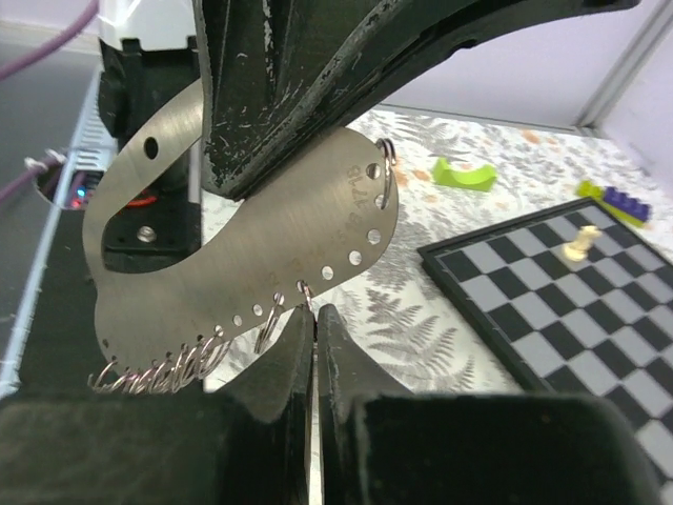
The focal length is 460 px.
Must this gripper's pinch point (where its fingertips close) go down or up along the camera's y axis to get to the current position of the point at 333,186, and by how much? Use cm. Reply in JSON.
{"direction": "up", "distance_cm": 3.8}

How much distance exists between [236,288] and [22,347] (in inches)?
9.75

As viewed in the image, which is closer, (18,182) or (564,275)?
(18,182)

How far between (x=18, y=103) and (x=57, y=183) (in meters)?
0.142

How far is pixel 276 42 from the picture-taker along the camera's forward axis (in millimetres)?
119

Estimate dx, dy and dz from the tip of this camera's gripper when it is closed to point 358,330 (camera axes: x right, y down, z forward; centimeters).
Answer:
(2.5, 4.7, 24.2)

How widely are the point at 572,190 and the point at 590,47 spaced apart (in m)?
0.305

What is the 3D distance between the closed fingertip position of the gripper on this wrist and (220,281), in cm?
3.4

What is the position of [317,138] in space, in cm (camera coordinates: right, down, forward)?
(-0.6, -3.2, 12.7)

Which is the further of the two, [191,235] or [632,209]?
[632,209]

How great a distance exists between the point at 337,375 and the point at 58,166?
0.451m

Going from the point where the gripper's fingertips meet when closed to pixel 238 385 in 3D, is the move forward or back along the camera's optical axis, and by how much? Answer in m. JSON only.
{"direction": "back", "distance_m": 0.067}

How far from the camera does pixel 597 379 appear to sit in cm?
39.7

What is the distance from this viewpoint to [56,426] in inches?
1.25

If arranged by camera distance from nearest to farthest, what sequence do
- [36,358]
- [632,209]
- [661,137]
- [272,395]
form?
[272,395] < [36,358] < [632,209] < [661,137]

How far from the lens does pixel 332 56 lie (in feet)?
0.367

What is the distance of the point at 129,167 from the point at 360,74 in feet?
0.336

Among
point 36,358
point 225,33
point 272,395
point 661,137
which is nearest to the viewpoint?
point 272,395

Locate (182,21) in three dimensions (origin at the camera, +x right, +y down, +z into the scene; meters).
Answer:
(-0.113, -0.169, 0.328)

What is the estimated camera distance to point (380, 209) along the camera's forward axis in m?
0.121

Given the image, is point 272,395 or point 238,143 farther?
point 238,143

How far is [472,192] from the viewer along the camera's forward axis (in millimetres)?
586

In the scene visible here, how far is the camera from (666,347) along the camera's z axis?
1.465 feet

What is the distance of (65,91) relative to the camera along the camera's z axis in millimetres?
516

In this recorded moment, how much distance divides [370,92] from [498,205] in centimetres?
50.0

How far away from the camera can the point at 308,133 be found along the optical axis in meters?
0.124

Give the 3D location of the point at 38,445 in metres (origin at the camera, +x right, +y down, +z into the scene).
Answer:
(-0.021, 0.014, 0.031)
